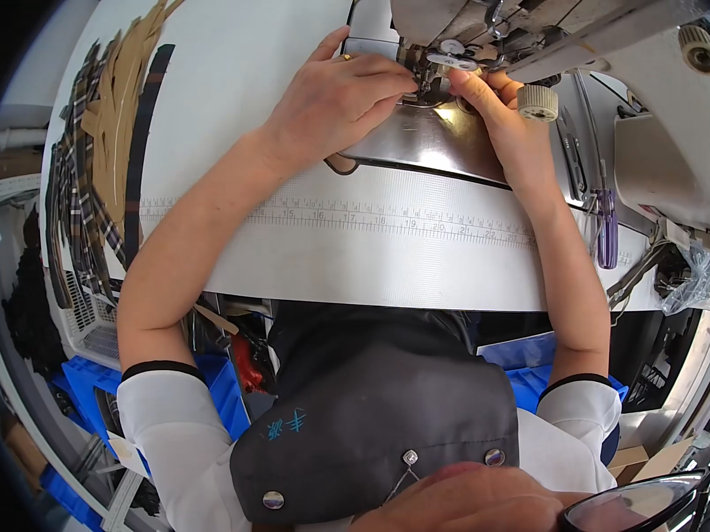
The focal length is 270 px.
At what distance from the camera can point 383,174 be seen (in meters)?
0.215

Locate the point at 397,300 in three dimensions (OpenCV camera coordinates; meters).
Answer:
(0.037, 0.031, 0.241)

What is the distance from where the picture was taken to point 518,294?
0.795ft

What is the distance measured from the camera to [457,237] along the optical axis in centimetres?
22.8

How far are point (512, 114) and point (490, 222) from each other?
10.7 cm

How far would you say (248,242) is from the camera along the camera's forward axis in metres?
0.225

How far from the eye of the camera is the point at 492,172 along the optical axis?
0.700ft

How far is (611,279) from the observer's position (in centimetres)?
24.3

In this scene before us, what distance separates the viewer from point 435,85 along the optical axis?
0.189 metres

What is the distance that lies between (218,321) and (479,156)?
0.546 m

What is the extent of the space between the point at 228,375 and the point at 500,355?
0.646 metres

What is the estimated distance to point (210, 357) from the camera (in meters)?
0.514

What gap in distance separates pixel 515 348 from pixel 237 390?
68.7 centimetres

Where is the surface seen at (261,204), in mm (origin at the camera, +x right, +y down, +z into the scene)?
(-79, -52, 217)

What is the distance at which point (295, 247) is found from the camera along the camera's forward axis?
0.227 meters

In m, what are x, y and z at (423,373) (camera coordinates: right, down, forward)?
(0.050, 0.081, 0.189)

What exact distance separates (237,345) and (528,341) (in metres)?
0.880
